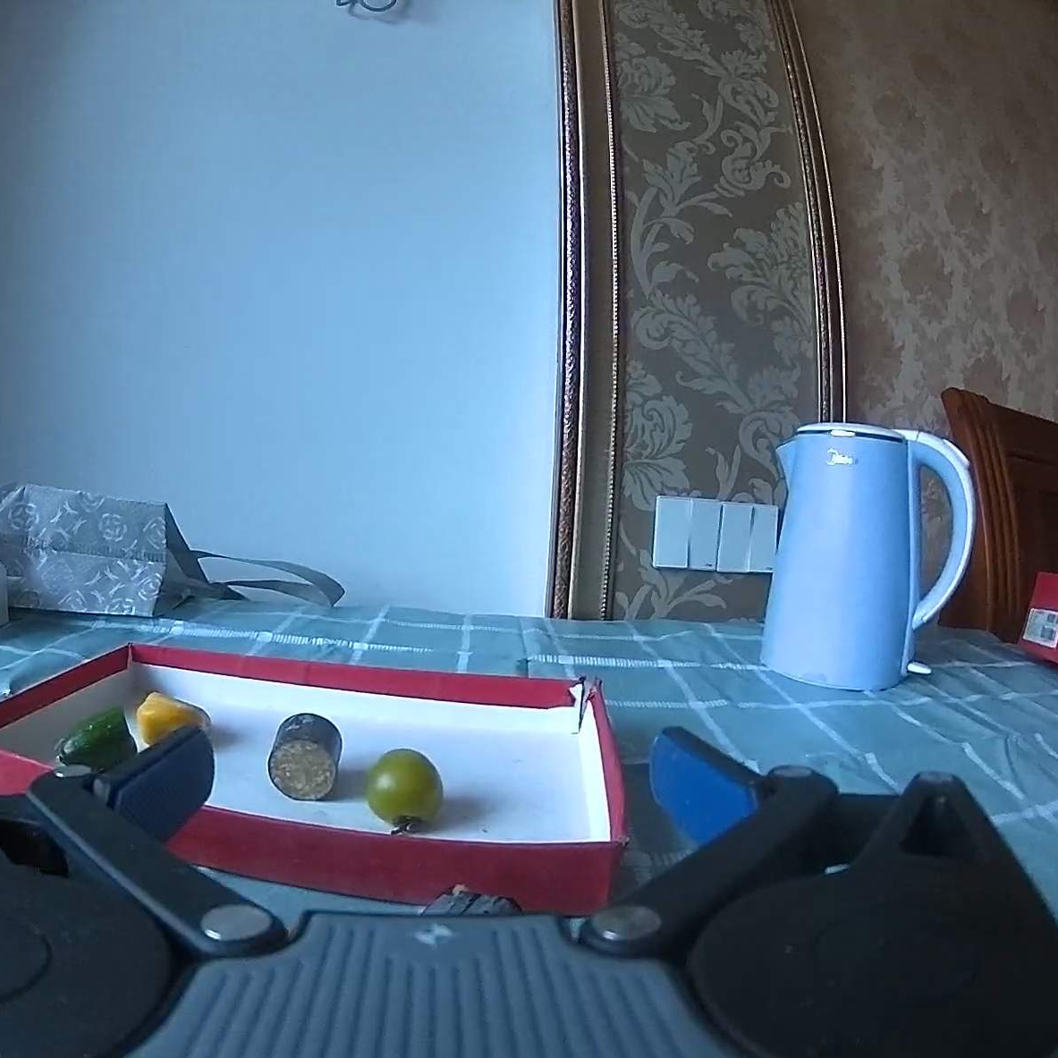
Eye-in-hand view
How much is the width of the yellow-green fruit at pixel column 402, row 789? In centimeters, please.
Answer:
3.6 cm
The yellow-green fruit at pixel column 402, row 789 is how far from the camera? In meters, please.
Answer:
0.282 m
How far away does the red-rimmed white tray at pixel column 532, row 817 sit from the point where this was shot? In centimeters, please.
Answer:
30.0 cm
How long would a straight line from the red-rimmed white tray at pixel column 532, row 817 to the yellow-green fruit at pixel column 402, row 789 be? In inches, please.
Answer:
2.6 in
